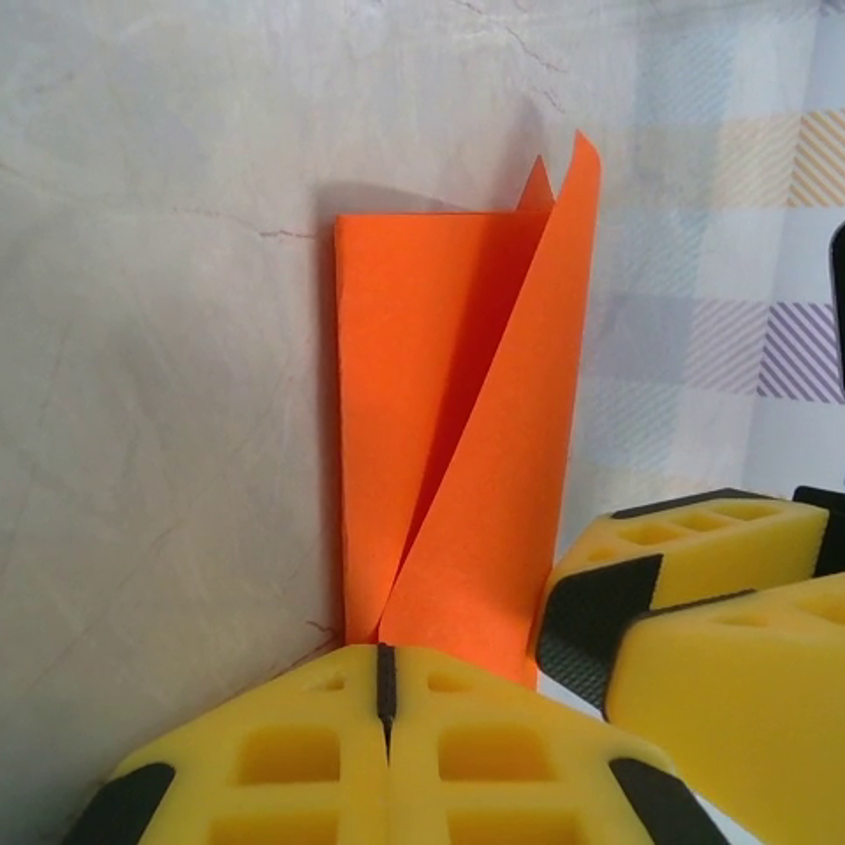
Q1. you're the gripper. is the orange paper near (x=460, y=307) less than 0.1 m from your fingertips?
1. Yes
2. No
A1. 1

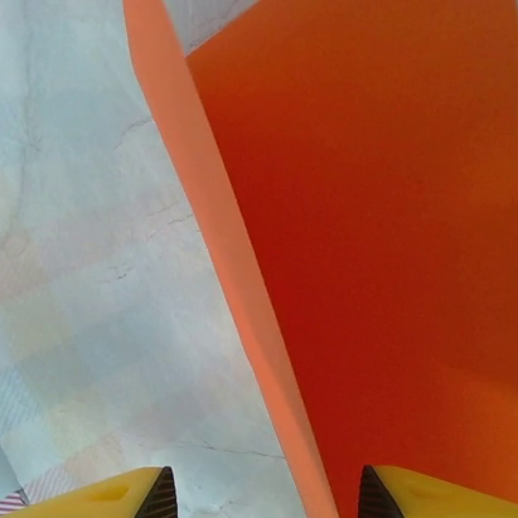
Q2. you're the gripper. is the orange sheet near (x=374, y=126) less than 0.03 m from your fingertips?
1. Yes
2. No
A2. 2

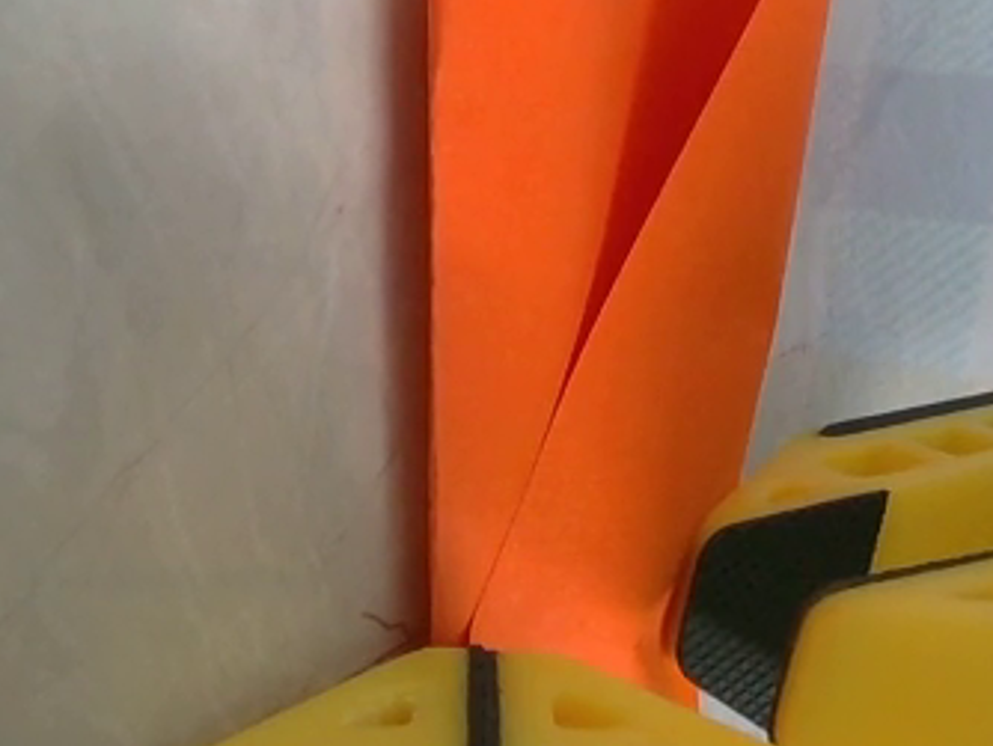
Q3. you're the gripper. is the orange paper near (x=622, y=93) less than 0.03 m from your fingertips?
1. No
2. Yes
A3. 1

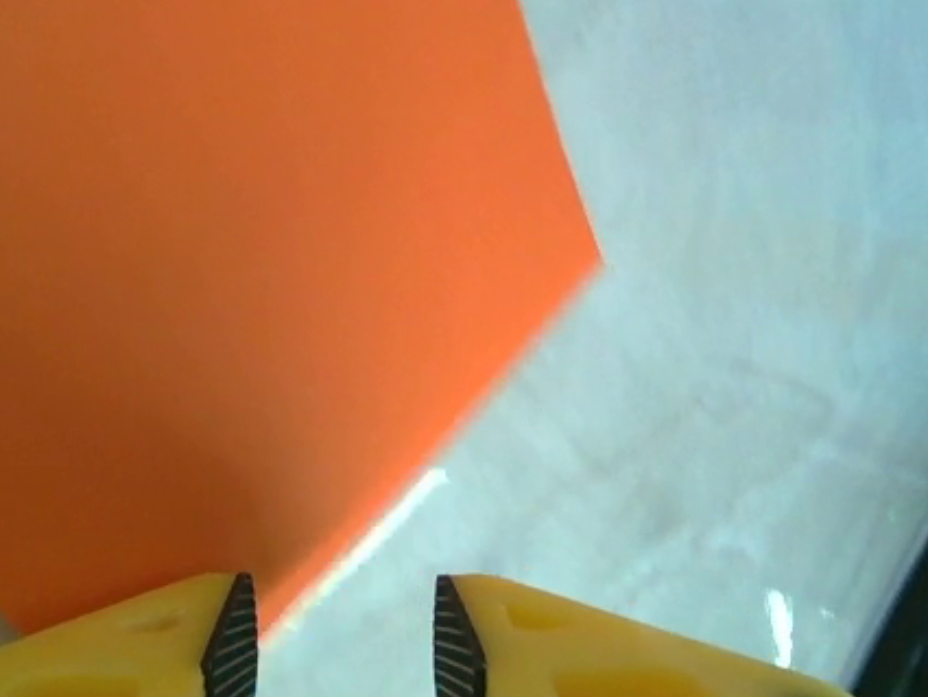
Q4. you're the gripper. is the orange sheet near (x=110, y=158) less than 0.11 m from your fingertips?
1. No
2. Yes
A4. 2

